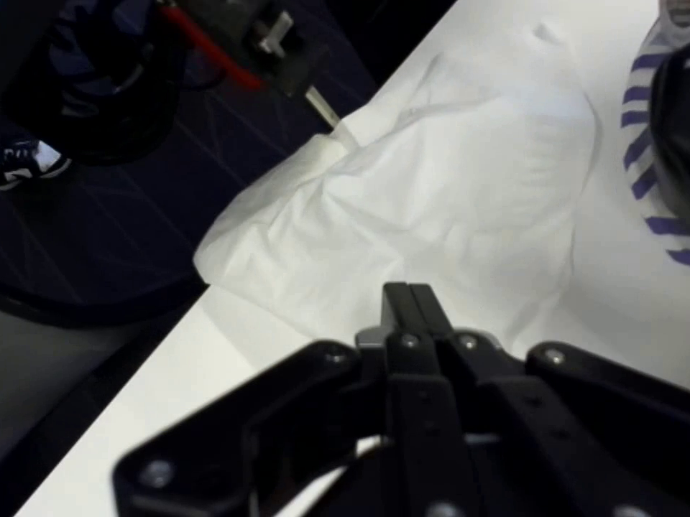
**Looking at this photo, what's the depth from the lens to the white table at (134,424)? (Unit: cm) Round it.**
26 centimetres

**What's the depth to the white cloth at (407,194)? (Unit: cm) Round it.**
22 centimetres

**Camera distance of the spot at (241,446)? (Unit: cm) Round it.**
9 centimetres

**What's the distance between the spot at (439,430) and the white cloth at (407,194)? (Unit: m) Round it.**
0.14 metres

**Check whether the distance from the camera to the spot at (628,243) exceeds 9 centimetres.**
Yes

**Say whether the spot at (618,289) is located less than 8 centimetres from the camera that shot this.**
No

